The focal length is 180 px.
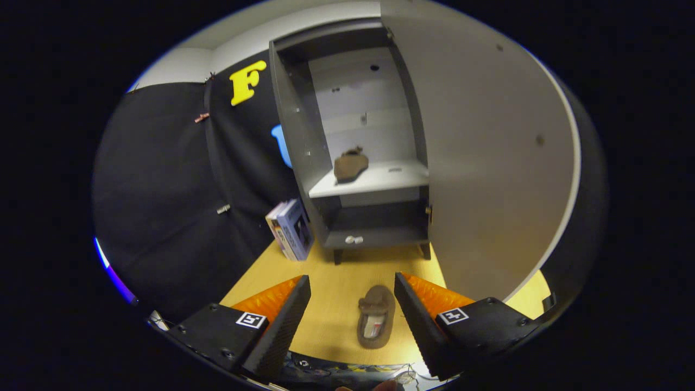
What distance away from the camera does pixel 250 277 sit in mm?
638

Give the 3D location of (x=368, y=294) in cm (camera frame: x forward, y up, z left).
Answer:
(46.3, -31.4, -4.7)

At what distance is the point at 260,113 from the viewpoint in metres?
0.80

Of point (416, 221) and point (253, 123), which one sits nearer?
point (416, 221)

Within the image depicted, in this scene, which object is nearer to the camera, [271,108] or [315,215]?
[315,215]

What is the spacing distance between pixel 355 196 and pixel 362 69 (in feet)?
2.08

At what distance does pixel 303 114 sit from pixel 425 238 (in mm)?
583

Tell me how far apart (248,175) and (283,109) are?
71.4 cm

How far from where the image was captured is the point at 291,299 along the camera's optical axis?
0.09 metres

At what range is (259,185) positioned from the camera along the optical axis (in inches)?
37.46

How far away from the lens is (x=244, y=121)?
82.3 cm

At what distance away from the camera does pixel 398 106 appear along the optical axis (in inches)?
22.77

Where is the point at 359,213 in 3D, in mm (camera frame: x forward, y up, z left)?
(713, -51, -29)

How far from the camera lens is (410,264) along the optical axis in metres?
0.55

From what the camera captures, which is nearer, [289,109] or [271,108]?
[289,109]

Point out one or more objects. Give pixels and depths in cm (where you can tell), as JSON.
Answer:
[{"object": "soft brown slipper", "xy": [376, 324], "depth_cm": 35.4}, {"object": "grey shoe cabinet", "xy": [358, 146]}, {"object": "wooden floor", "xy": [336, 294], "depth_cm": 50.5}, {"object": "white shelf", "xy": [380, 179], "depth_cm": 49.1}]

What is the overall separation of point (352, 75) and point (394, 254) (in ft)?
2.69

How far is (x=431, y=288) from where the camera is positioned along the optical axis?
98 millimetres
